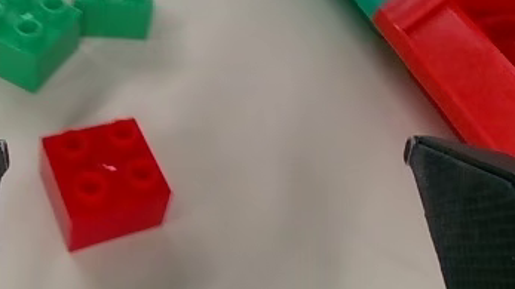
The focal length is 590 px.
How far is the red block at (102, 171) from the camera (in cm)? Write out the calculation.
Real size ≈ 3.5 cm
Endpoints: (89, 126), (122, 236)
Size in the image = √((122 − 89)² + (236 − 126)²) = 115 px
Depth = focal length × real size ÷ size in the image = 590 × 3.5 ÷ 115 = 18.0 cm
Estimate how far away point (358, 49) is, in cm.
26.4
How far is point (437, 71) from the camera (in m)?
0.22
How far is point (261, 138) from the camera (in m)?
0.22
